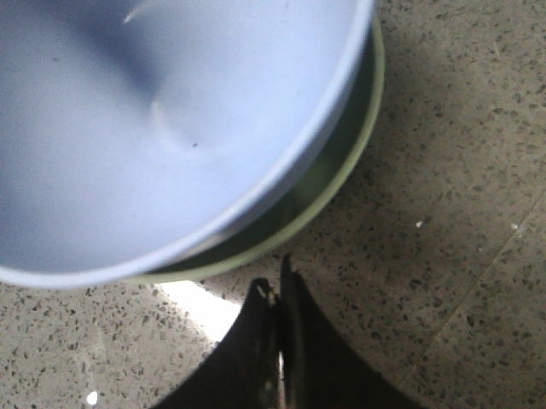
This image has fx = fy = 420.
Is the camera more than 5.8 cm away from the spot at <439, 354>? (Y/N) Y.
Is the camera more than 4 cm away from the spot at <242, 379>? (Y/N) Y.
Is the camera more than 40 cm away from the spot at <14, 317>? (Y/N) N.
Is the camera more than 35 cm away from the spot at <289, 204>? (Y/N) N.
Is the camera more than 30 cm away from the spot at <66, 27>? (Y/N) N.
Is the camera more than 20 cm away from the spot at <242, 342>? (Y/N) N.
